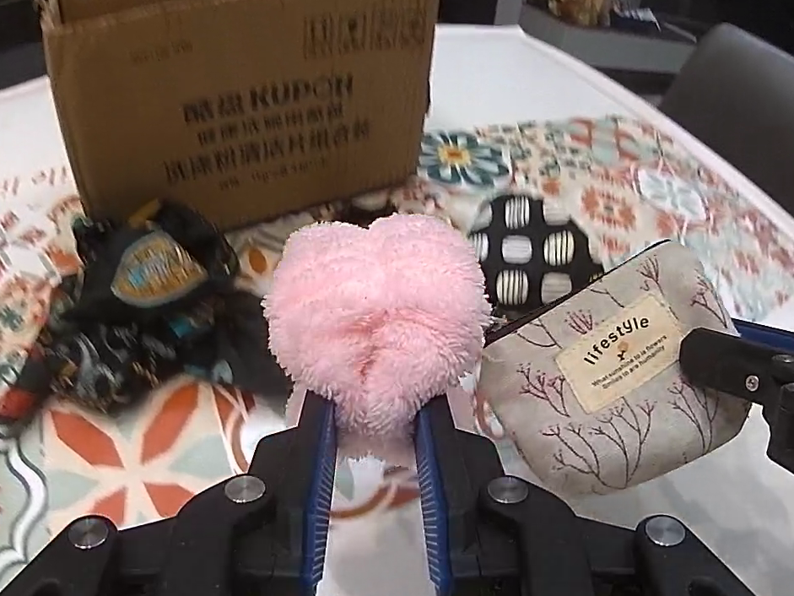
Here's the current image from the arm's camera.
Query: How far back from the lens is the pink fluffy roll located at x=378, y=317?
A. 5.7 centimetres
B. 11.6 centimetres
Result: B
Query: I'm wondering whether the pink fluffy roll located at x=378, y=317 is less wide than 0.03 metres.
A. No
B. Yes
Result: A
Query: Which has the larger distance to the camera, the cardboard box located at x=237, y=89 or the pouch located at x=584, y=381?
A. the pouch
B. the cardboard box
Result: B
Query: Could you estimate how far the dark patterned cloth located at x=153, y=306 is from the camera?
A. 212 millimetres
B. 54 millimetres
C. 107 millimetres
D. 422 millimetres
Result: A
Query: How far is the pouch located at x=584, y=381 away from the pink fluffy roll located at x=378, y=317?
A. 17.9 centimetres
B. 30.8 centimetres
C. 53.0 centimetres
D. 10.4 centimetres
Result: D
